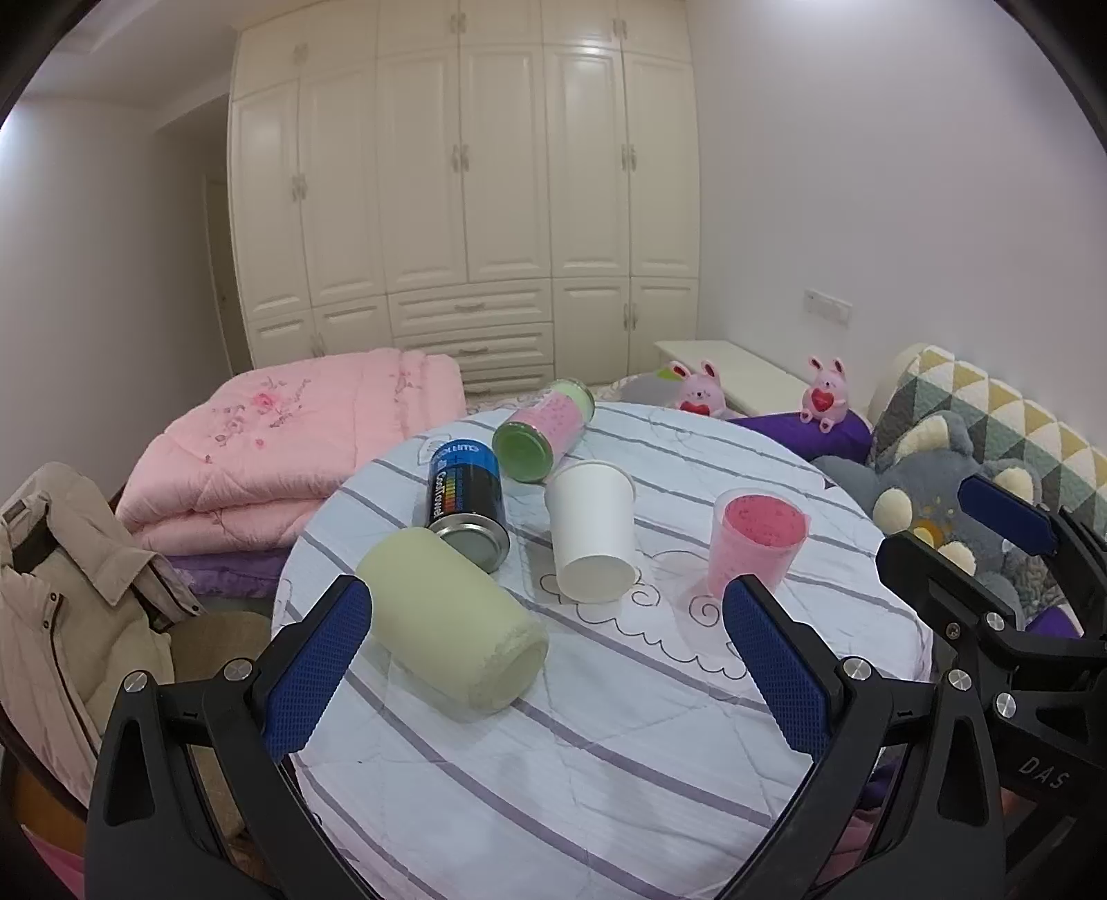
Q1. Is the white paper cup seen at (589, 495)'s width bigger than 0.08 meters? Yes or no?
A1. no

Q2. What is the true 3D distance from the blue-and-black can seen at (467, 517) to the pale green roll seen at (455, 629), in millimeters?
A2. about 101 millimeters

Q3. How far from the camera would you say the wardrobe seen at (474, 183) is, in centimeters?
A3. about 162 centimeters

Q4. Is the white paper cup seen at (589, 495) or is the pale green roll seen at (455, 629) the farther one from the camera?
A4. the white paper cup

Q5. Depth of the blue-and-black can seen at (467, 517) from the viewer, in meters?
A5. about 0.29 meters

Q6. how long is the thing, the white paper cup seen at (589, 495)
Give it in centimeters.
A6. about 10 centimeters

